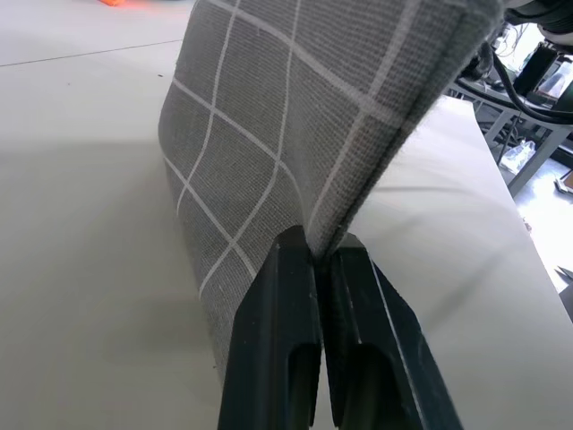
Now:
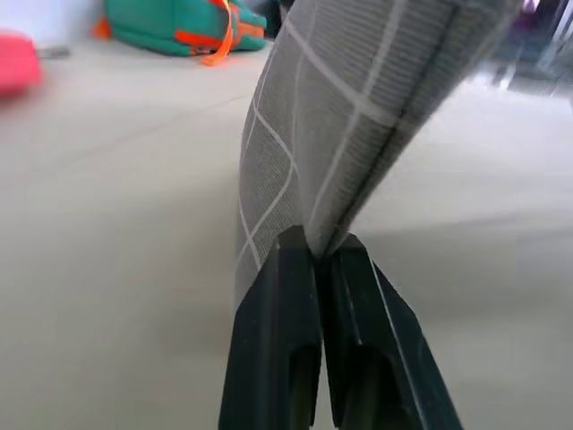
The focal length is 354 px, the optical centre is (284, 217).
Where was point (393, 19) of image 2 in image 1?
moved
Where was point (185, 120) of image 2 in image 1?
[54, 62]
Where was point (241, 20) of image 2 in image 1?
out of view
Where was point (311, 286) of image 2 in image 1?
on the gripper
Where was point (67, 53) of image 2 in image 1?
out of view
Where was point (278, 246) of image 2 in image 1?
on the gripper
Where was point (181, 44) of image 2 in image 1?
out of view
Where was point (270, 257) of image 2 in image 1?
on the gripper
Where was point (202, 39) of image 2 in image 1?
out of view
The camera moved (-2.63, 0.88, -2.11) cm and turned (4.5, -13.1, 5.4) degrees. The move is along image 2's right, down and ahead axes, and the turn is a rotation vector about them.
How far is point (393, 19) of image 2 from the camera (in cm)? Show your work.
In image 1: it moved, so can't triangulate
Depth by eye: about 6.6 cm
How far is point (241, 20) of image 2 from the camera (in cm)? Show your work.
In image 1: out of view, so can't triangulate
Depth by eye: about 59.8 cm
